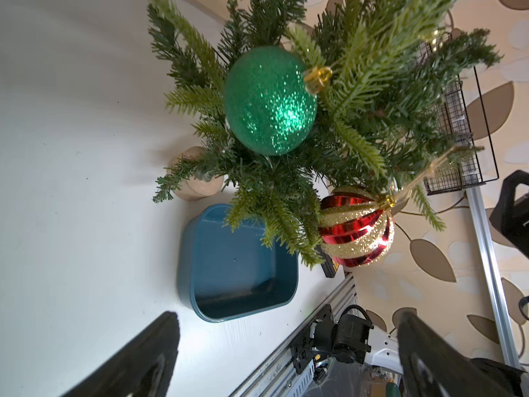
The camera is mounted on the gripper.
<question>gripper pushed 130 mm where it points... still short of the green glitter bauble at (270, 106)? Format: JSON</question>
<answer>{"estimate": false}</answer>
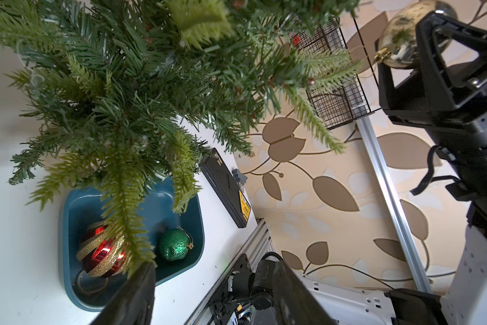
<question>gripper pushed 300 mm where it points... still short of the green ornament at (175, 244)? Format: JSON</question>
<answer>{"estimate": false}</answer>
